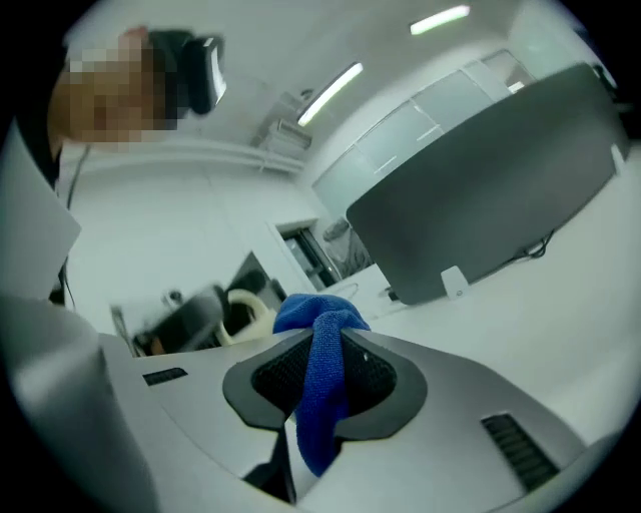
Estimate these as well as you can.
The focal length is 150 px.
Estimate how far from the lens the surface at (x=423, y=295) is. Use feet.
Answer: ~0.9 feet
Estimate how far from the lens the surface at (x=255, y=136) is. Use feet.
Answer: ~7.1 feet
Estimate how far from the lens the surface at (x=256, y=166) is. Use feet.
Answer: ~7.7 feet
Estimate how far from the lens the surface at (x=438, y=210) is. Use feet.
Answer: ~0.7 feet
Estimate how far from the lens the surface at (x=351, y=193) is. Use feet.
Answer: ~8.4 feet
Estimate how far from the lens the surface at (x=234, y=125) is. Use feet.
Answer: ~5.7 feet
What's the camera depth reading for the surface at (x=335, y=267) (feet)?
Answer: ~10.0 feet
